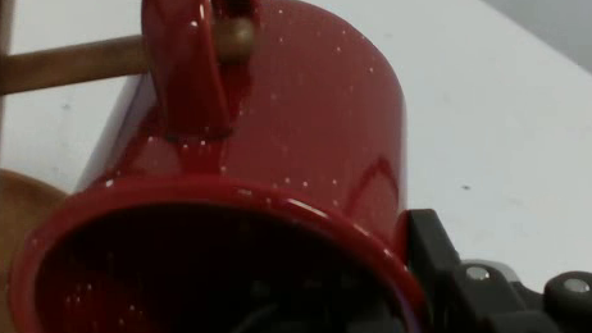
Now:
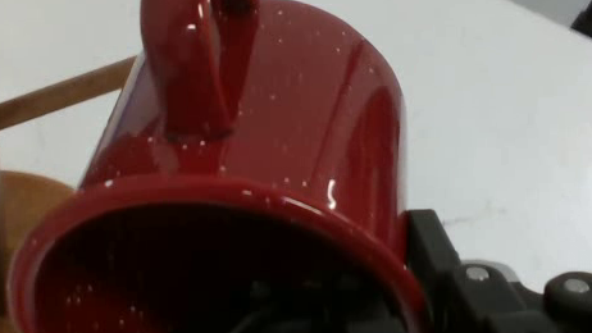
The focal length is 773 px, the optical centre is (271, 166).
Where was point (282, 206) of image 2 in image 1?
moved
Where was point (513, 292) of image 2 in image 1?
on the gripper
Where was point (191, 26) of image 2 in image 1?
moved
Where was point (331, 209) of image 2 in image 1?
moved
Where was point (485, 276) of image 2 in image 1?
on the gripper
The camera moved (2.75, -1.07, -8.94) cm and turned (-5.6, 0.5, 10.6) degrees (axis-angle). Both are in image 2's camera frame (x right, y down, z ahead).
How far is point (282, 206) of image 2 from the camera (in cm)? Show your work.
In image 1: it moved, so can't triangulate
Depth ≈ 13.8 cm
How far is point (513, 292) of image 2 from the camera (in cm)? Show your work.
In image 1: it moves with the camera, so can't triangulate
Depth ≈ 13.9 cm
